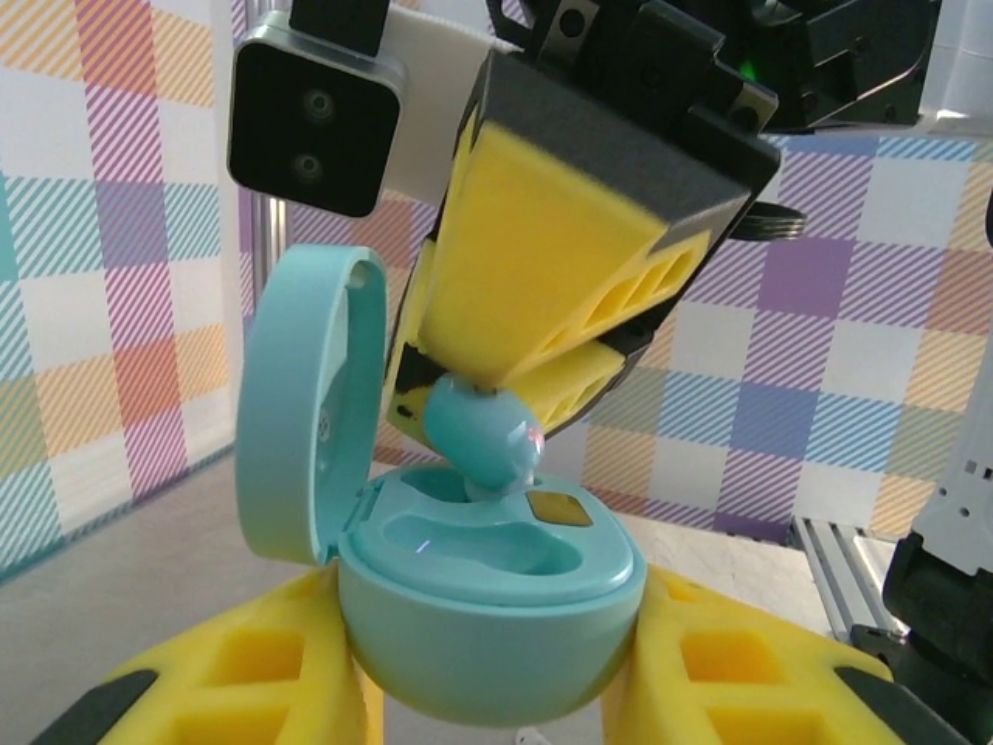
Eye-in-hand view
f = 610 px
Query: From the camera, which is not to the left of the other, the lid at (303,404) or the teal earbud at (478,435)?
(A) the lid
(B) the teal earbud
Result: (B) the teal earbud
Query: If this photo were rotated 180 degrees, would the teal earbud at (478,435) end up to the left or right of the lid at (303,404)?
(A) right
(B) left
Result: (B) left
